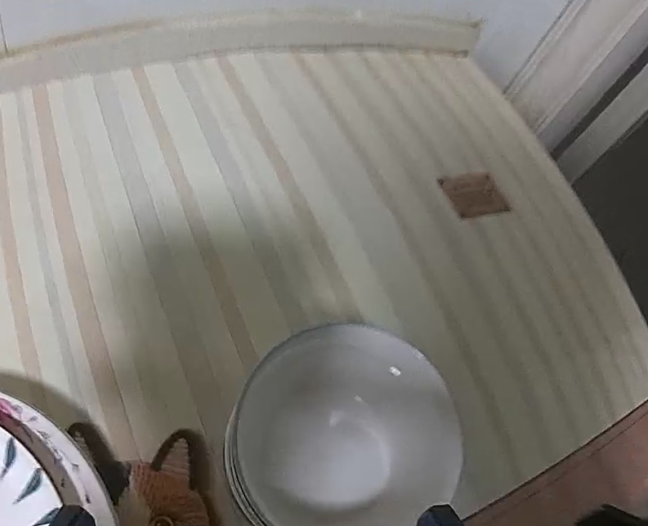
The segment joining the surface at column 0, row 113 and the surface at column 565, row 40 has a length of 60 centimetres.
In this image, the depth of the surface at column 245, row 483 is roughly 20 centimetres.
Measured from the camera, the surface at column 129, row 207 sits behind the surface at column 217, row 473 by 7 centimetres.
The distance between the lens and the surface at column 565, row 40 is 52 centimetres.
